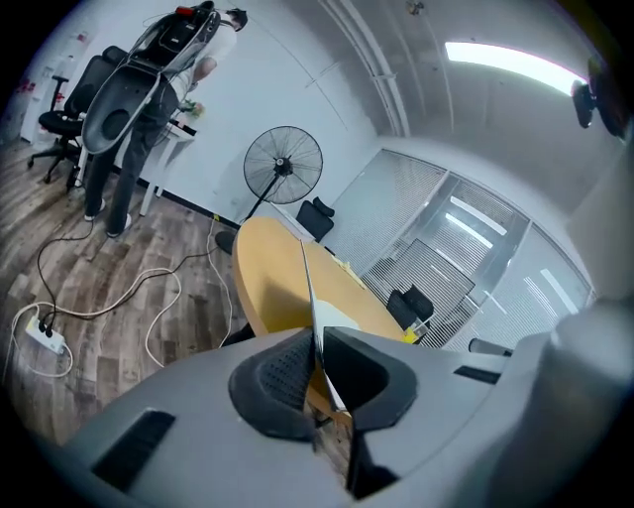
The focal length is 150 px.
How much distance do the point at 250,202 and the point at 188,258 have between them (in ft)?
3.577

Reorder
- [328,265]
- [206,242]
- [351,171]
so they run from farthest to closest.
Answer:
[351,171], [206,242], [328,265]

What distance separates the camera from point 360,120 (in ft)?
5.659

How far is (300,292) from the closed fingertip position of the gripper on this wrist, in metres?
0.216

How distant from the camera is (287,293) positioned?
0.918 feet

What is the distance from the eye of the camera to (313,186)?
1459mm

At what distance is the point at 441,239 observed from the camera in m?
1.255

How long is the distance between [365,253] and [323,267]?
1168 mm

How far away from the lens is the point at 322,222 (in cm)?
191.7

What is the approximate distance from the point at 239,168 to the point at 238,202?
1.411ft

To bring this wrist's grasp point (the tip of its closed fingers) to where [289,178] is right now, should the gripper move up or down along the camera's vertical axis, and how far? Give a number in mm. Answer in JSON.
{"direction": "up", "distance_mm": 808}

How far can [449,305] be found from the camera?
1.059m

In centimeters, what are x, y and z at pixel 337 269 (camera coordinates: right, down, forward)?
(10.3, 8.8, 78.6)

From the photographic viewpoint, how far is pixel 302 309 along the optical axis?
0.880 feet

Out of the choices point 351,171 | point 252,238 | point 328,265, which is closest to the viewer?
point 252,238

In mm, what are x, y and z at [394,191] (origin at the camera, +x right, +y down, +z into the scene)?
(957, -759, 1664)

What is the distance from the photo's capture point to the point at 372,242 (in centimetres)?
164.7

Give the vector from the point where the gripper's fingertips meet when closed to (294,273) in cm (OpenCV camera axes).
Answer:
(-6.7, -0.1, 26.6)

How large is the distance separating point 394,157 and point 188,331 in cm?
281.7

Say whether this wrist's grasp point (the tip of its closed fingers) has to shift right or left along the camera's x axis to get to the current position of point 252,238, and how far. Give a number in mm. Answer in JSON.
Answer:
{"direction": "left", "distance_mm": 171}

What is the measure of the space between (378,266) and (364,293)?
2.878 ft

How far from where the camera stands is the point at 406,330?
2.118 feet

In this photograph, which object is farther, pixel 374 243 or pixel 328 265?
pixel 374 243

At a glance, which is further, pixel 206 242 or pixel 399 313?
pixel 206 242

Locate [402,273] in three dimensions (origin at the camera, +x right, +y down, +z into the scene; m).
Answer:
(0.868, 0.210, 1.401)

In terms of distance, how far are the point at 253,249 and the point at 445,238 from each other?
67.00 inches

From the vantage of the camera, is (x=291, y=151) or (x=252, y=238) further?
(x=291, y=151)
